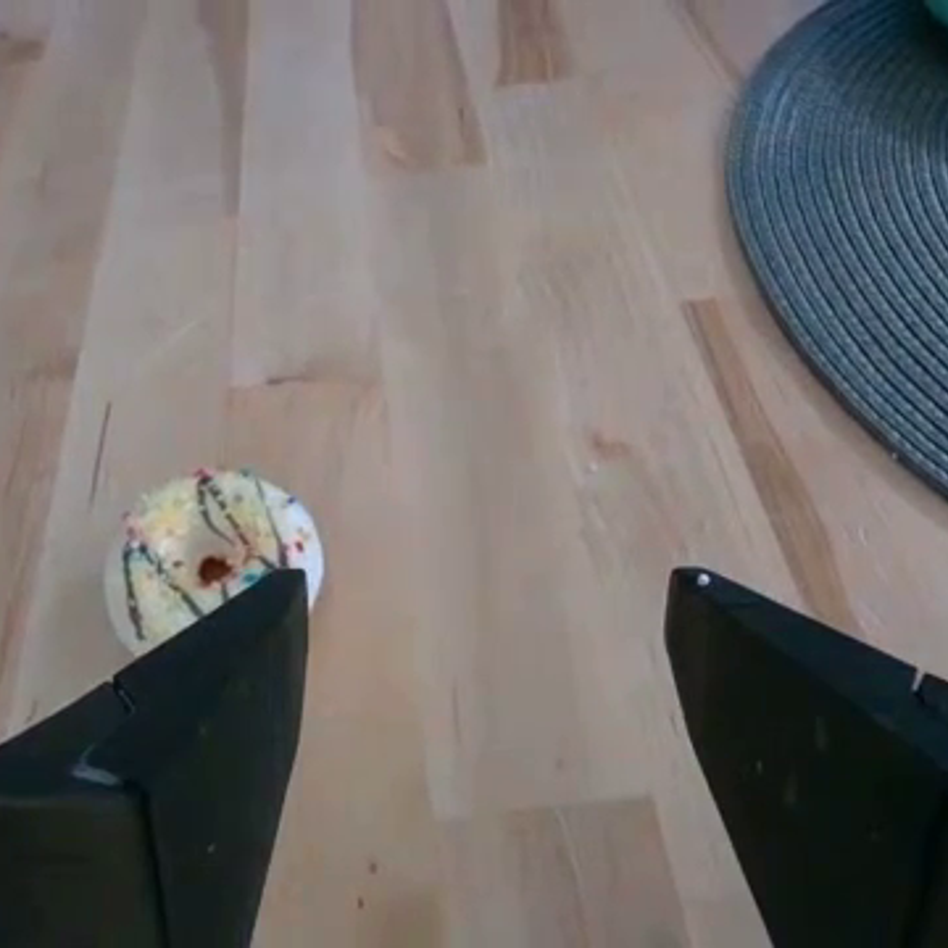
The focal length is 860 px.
The cream donut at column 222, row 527 would end up on which side, right or left, if the picture were turned through 180°? Right
After a quarter turn to the left, which edge would the cream donut be closer to, the bottom or top? Bottom
